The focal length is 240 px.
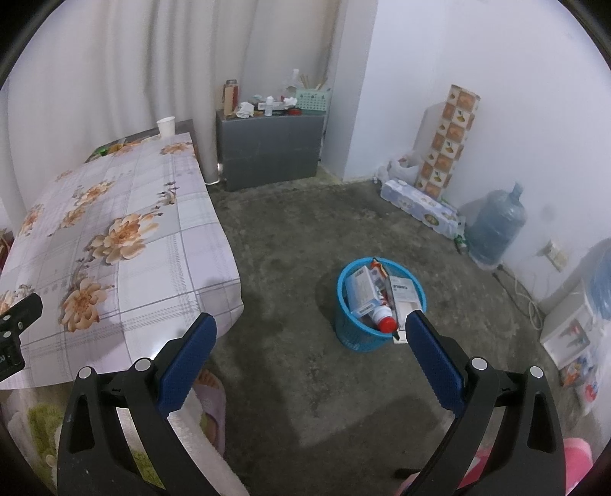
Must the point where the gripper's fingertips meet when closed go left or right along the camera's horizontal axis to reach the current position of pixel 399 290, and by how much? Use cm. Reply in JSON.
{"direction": "right", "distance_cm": 22.3}

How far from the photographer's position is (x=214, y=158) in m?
1.10

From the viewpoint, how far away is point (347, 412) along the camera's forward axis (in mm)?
518

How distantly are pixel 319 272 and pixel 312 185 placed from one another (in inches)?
24.83

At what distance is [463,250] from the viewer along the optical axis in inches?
40.65

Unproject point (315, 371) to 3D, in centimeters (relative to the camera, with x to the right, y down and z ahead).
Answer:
(1.5, 33.2, 59.8)

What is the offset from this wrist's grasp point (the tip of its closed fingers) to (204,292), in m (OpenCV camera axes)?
(-0.113, 0.006, 0.097)

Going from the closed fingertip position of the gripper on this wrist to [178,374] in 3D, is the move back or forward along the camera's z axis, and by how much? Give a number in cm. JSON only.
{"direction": "back", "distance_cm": 6.3}

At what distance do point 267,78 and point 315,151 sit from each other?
20.96 inches

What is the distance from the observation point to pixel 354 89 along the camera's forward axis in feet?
3.28

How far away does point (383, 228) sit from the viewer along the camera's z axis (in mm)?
1093

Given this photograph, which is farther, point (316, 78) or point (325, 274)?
point (316, 78)

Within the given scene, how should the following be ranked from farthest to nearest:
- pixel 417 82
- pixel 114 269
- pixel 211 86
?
pixel 417 82 > pixel 211 86 > pixel 114 269

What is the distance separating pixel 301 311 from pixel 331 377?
23.2 cm

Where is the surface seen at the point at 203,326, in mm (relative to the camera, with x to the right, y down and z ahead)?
(-47, 32, 92)

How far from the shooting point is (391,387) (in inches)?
22.64

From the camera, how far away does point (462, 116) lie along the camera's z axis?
0.86 m

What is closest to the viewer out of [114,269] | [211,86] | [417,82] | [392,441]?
[114,269]

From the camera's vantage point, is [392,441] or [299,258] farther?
[299,258]

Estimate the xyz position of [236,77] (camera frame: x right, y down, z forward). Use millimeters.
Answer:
(-402, -951, 963)

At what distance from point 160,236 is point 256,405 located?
491mm

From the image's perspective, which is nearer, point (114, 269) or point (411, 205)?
point (114, 269)

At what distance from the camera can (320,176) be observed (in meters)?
1.38

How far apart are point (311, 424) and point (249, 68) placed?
1559 millimetres

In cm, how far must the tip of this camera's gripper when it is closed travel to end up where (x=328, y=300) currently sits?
65.9

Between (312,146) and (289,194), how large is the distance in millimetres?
302

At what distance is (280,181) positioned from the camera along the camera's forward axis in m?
1.26
